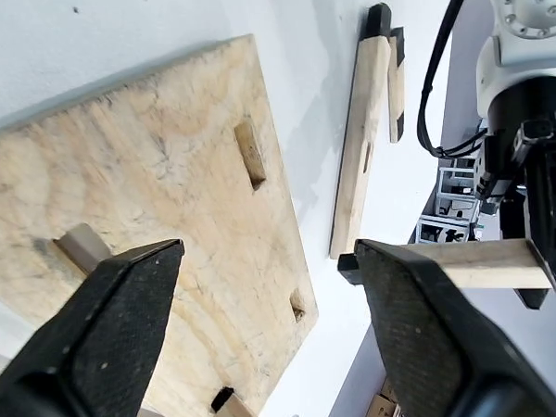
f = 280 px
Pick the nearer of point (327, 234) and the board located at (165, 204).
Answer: The board located at (165, 204).
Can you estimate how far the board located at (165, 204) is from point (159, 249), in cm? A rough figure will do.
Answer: 3 centimeters.
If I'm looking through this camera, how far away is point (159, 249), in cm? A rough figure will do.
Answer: 8 centimeters.
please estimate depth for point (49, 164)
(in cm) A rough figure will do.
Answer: 8 centimeters.
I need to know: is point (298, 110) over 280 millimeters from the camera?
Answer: No.
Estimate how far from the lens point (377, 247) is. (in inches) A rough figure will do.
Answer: 3 inches.
